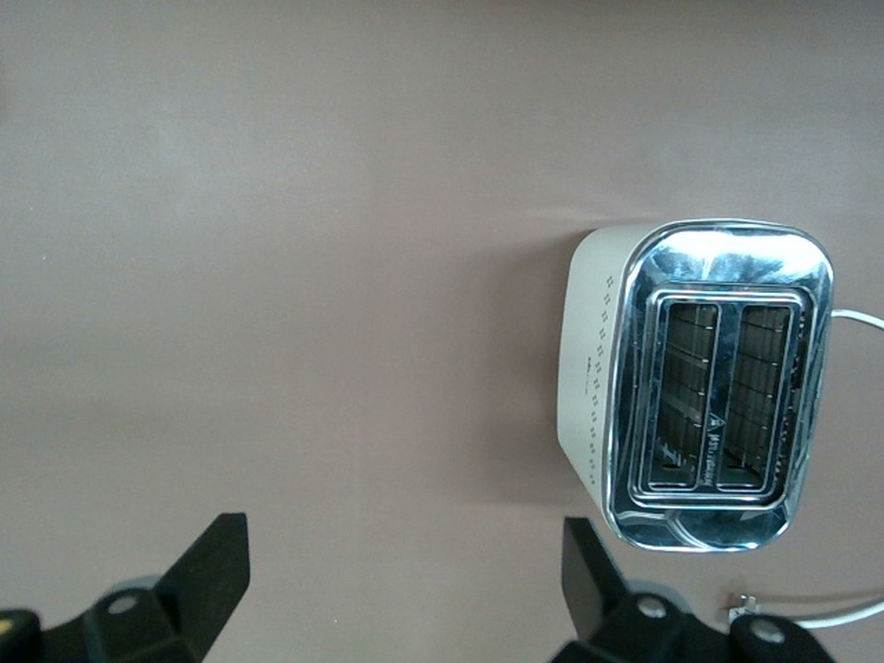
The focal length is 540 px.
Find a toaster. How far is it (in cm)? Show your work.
Location: (695, 323)
Endpoints: (677, 551), (705, 220)
Size in the image = √((705 − 677)² + (551 − 220)²) = 332 px
Physical size ≈ 24.3 cm
Depth = focal length × physical size ÷ size in the image = 540 × 24.3 ÷ 332 = 39.5 cm
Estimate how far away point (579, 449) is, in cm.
46.3
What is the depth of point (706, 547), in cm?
39.8
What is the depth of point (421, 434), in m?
0.566
